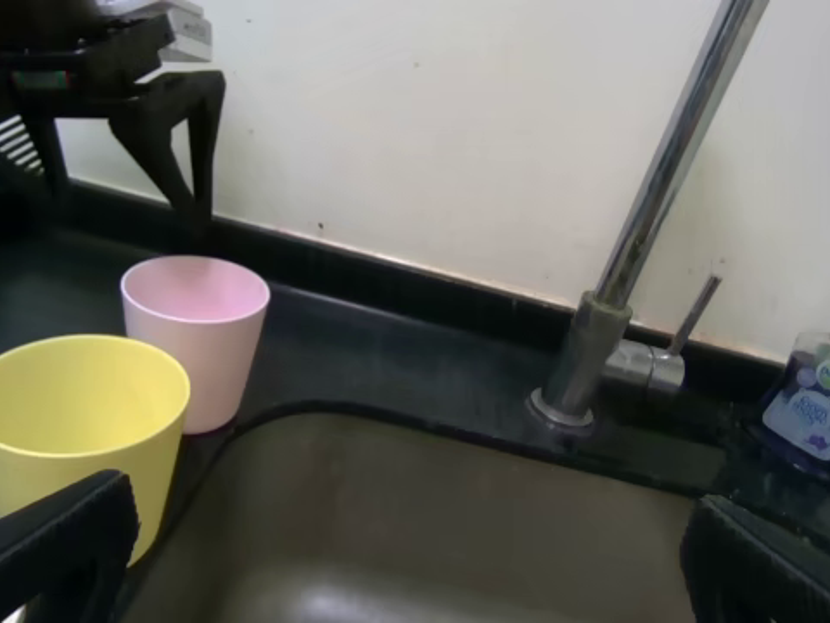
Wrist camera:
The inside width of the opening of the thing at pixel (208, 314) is 0.066 meters.
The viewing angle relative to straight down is 62°.
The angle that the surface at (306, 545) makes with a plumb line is 88°.
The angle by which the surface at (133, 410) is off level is 77°.
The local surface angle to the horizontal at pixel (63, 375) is 70°.
